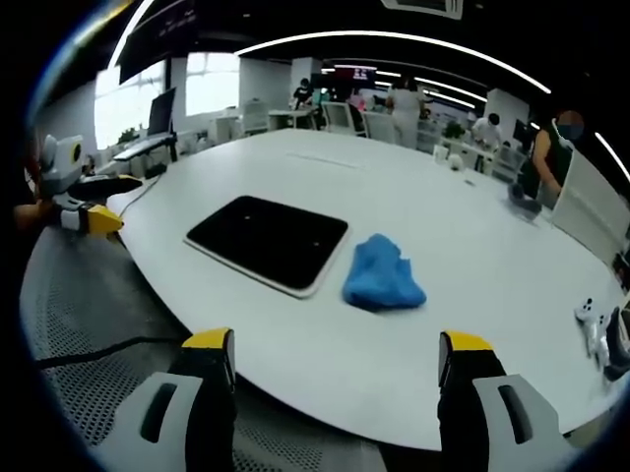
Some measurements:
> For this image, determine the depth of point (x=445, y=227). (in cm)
Around 35.6 centimeters.
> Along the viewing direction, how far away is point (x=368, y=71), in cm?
Around 216.4 centimeters.
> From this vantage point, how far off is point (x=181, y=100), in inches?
Around 120.1 inches.
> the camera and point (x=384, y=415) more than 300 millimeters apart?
No.
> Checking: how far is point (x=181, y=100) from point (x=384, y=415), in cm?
Around 568.4 centimeters.
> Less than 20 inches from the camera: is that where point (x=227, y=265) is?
Yes.
